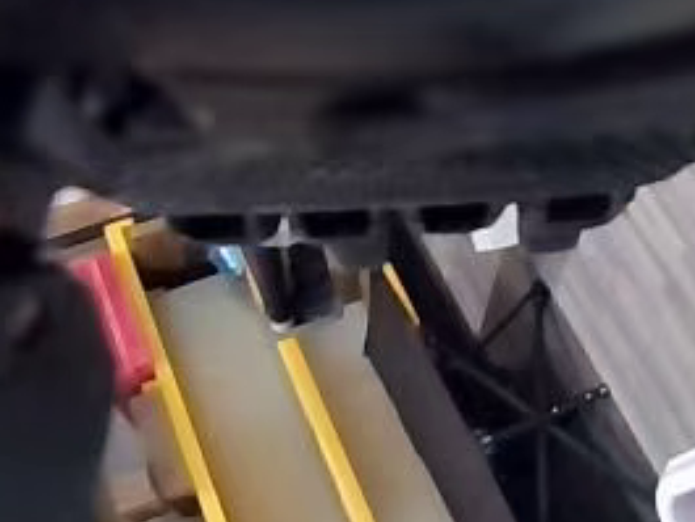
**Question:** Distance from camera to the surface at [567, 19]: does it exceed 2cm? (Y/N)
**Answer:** Y

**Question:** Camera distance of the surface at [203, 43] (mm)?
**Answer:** 53mm

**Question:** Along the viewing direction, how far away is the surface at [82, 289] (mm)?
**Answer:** 64mm

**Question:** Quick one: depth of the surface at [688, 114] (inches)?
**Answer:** 2.5in

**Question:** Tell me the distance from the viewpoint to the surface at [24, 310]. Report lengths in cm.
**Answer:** 5.6cm

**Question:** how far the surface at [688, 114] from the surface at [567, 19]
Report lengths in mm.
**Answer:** 16mm

